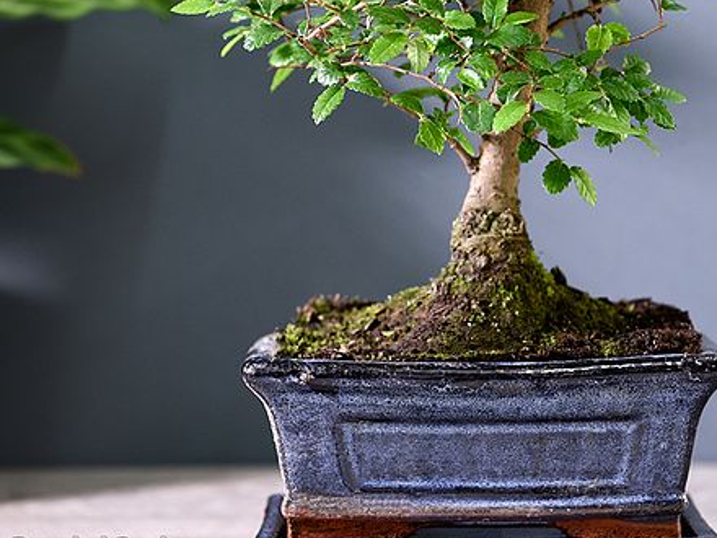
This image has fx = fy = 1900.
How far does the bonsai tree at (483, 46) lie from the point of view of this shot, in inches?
23.1
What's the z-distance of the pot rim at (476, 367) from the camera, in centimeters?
58.2
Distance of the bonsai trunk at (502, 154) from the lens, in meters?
0.640
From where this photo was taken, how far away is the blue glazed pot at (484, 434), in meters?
0.589
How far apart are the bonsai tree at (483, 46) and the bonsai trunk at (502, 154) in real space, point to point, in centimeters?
6.3
